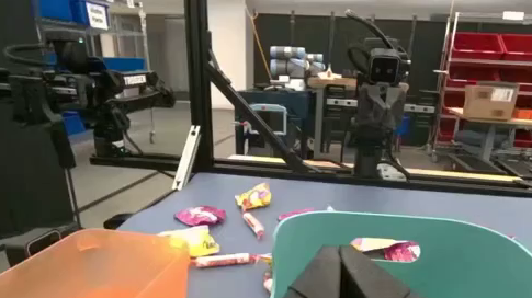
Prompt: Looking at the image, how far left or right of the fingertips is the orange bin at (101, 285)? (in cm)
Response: Left 23.4 centimetres.

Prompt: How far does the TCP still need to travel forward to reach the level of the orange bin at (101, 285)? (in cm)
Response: 22.5 centimetres.

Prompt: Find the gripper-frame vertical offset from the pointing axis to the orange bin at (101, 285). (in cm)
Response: Down 16.6 centimetres.

